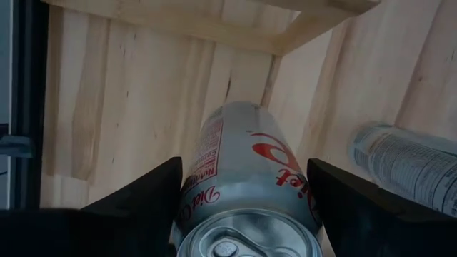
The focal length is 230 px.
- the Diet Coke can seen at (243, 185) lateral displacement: Left 5 millimetres.
